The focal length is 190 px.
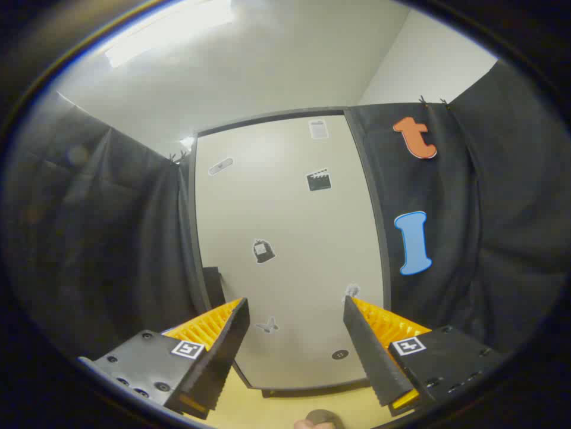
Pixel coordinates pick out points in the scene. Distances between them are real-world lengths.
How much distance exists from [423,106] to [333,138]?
2.807 ft

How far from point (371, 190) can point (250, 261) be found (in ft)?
0.955

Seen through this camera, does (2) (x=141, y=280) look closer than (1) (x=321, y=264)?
No

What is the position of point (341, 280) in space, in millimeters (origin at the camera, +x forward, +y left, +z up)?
(344, -106, -144)

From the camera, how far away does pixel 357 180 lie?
369 millimetres

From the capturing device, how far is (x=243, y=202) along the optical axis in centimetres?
38.5

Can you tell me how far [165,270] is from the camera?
823mm

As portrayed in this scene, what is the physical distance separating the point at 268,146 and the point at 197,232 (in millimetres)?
261

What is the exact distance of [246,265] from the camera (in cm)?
36.5

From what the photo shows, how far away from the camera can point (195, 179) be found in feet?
1.338

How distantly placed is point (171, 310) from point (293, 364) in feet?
2.447

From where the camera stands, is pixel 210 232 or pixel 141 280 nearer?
pixel 210 232

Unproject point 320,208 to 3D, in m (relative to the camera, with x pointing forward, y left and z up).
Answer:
(0.368, -0.066, 0.014)

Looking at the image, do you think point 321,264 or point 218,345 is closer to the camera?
point 218,345

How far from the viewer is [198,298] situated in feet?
2.778

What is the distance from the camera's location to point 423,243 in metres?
0.692

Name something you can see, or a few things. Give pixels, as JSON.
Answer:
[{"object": "bright ceiling light", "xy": [169, 33]}]

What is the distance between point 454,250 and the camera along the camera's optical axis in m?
0.628
